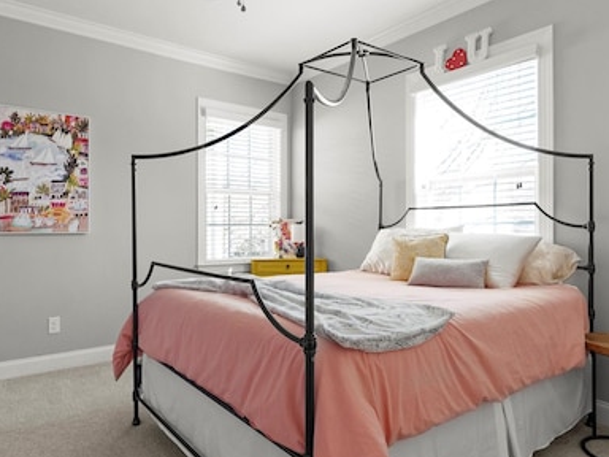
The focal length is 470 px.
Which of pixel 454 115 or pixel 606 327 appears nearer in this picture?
pixel 606 327

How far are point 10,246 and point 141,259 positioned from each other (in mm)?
1023

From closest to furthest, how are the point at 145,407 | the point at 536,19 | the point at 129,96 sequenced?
the point at 145,407 → the point at 536,19 → the point at 129,96

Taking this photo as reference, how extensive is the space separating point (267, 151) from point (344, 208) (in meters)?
1.07

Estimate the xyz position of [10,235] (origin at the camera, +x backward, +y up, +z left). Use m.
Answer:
(-3.33, -0.05, 2.21)

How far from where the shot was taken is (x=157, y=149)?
411cm

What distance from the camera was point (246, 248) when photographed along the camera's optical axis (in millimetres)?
4727

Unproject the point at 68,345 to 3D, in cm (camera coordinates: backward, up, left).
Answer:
(-361, -93, 190)

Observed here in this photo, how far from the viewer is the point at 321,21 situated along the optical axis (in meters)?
3.75

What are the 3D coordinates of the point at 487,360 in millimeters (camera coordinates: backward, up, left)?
(-1885, -519, -709)

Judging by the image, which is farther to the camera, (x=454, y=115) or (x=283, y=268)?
(x=283, y=268)

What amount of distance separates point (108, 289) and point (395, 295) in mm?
2513

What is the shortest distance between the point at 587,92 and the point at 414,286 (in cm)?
154

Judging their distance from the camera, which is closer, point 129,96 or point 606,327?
point 606,327

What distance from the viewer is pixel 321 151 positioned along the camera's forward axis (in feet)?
15.6

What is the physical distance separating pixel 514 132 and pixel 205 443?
9.03ft

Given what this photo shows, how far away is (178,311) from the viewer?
2209 millimetres

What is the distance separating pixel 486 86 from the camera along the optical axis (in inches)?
134

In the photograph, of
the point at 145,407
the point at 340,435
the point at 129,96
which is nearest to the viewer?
the point at 340,435

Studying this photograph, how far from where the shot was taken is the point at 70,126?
11.7 ft

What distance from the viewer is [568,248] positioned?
2.93 meters

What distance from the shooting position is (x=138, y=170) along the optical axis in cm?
399

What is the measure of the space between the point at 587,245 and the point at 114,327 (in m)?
3.51
